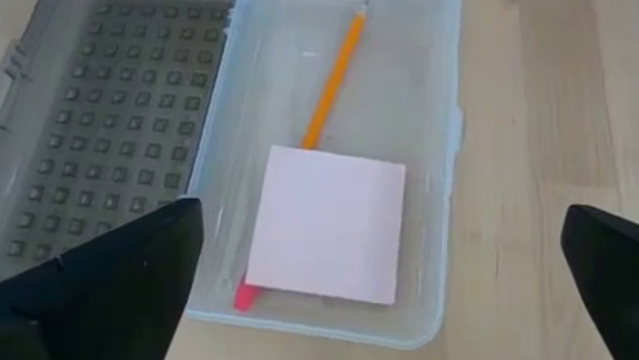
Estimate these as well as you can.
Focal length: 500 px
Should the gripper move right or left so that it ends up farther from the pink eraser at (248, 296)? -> right
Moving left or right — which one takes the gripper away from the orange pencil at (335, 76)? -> right
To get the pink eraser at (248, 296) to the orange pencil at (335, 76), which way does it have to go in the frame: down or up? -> up
